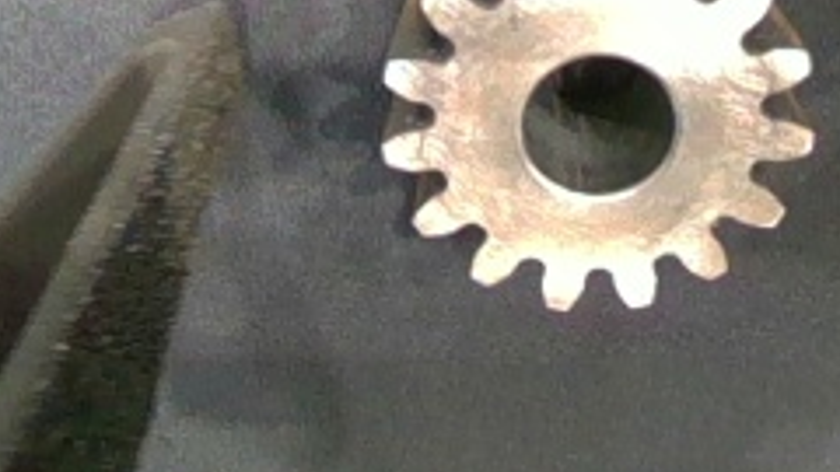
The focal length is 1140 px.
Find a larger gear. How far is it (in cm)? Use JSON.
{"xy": [572, 120], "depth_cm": 13.0}
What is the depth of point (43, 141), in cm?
13.7
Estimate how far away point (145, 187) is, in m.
0.096
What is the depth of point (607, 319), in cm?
14.8
